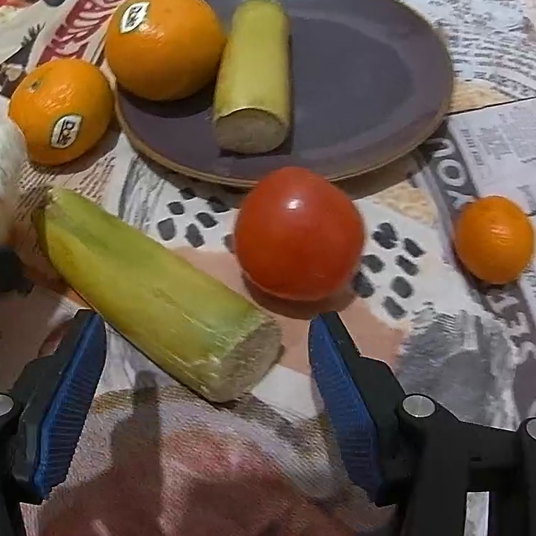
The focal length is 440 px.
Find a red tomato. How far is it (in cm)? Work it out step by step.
Location: (296, 236)
Edges: (240, 211), (357, 261)
Size in the image = sqrt((357 - 240)**2 + (261 - 211)**2) = 127 px
Real size ~ 4.4 cm
Distance = focal length * real size / size in the image = 440 * 4.4 / 127 = 15.2 cm
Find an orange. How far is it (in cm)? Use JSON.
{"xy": [164, 45], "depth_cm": 20.7}
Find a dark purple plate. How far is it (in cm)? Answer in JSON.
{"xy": [371, 67], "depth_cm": 22.9}
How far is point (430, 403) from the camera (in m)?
0.073
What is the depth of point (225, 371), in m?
0.126
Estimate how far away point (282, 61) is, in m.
0.210
